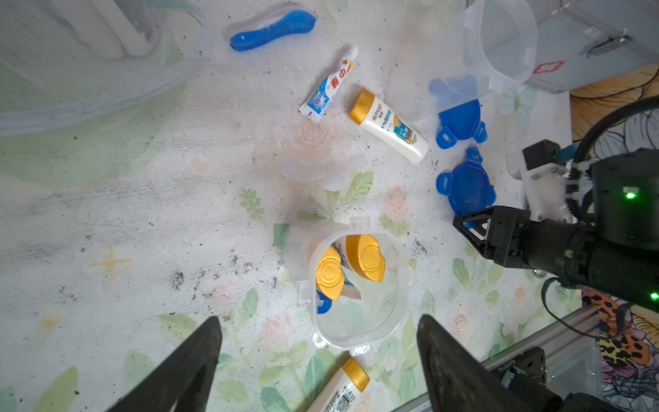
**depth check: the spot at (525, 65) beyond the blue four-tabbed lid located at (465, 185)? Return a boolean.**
false

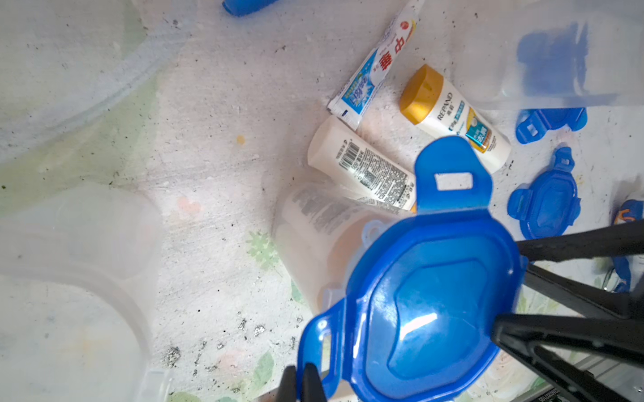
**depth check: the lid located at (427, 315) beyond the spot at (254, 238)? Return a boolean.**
false

